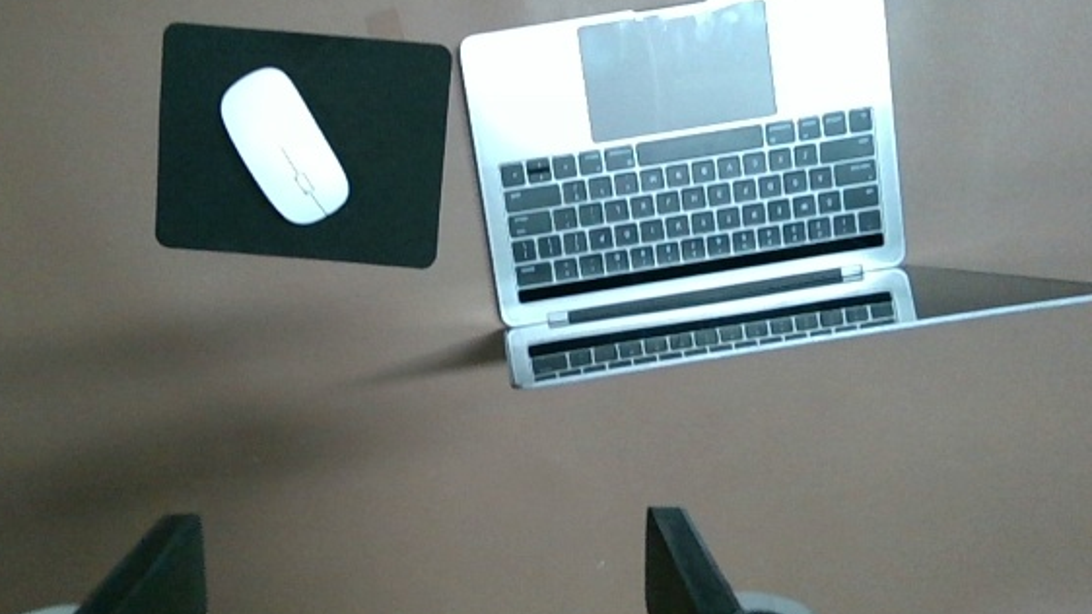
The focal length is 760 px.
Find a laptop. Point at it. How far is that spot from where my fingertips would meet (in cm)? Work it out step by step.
Where the fingertips would meet: pixel (429, 528), depth ≈ 16.4 cm
Laptop: pixel (688, 162), depth ≈ 54.3 cm
Forward = object depth - fingertip depth = 54.3 - 16.4 = 37.9 cm
Right of the fingertips ≈ 16.4 cm
Down from the fingertips ≈ -12.1 cm
Distance = √(forward² + right² + down²) = √(37.9² + 16.4² + (-12.1)²) = 43.0 cm
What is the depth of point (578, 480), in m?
0.576
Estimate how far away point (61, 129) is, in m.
0.541
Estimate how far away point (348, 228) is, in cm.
55.1
